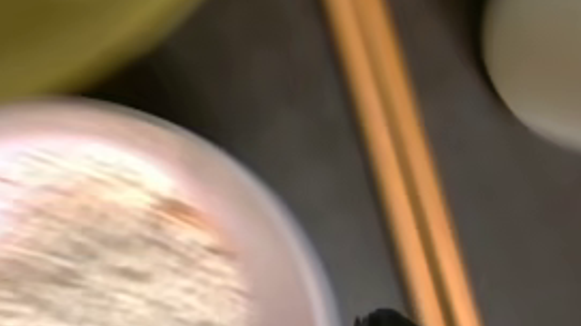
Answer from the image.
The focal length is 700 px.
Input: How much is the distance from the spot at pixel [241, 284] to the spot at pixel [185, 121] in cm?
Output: 4.7 centimeters
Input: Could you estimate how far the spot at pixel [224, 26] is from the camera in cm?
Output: 18.6 centimeters
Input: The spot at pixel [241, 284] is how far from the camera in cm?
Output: 19.4 centimeters
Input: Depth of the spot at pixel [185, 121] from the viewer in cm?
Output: 18.6 centimeters
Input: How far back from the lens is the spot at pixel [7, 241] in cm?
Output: 17.2 centimeters
